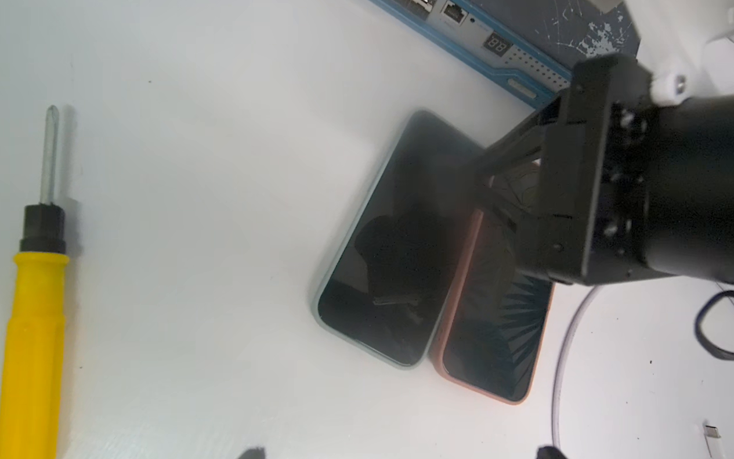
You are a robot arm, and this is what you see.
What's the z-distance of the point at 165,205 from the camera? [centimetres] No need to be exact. It's 22cm away.
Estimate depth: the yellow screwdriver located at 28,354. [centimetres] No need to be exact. Roughly 18cm from the viewpoint.
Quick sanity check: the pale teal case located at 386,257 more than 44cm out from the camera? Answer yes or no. no
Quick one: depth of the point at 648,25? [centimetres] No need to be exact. That's 12cm.
